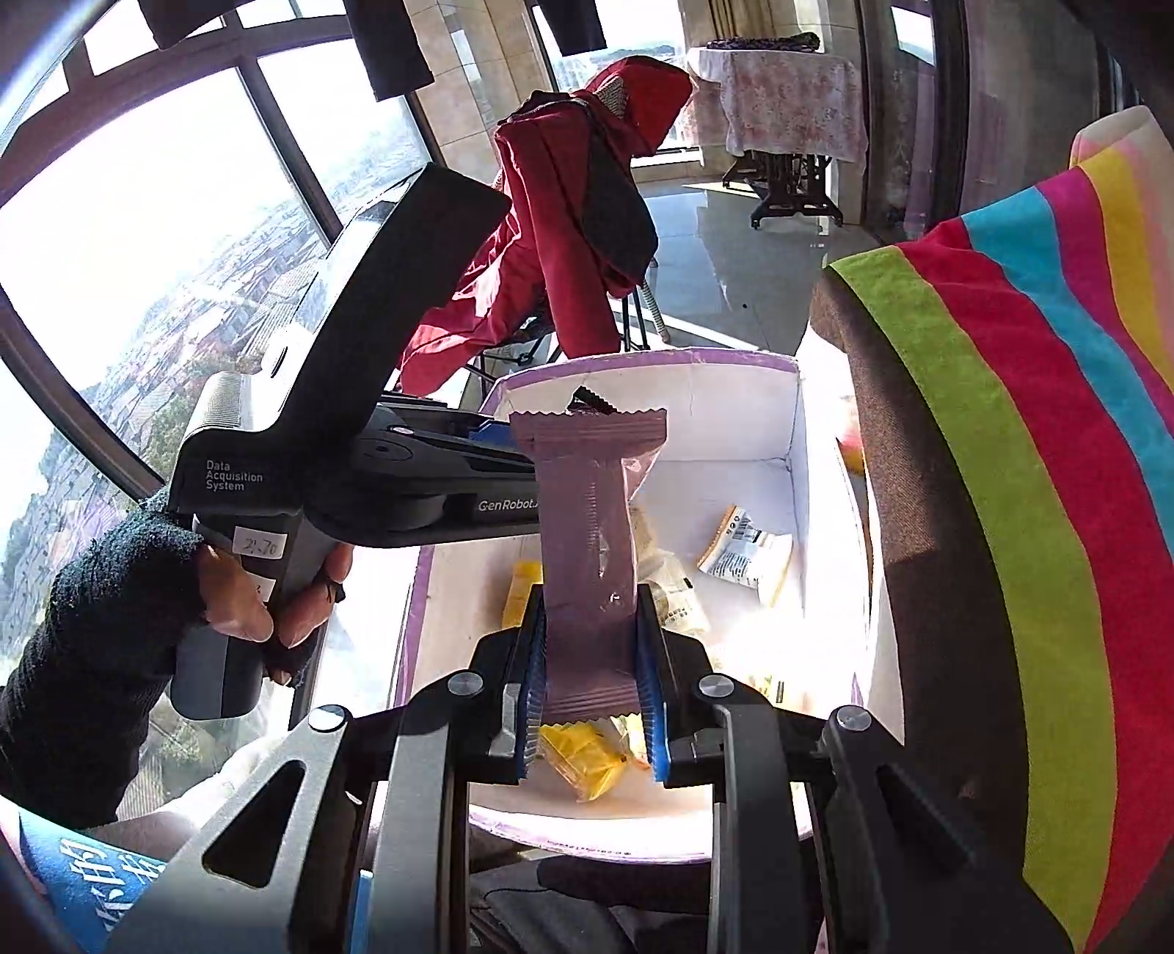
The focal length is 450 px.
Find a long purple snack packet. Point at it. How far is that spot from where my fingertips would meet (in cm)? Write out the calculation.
Where the fingertips would meet: at (593, 612), depth ~ 12.9 cm
Long purple snack packet: at (593, 461), depth ~ 11.8 cm
Ahead = object depth - fingertip depth = 11.8 - 12.9 = -1.1 cm
Right of the fingertips ~ 0.0 cm
Down from the fingertips ~ -4.3 cm
Straight-line distance = sqrt(ahead**2 + right**2 + down**2) = sqrt((-1.1)**2 + 0.0**2 + (-4.3)**2) = 4.4 cm
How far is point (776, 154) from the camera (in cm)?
125.8
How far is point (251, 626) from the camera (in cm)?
10.8
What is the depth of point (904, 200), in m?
1.170
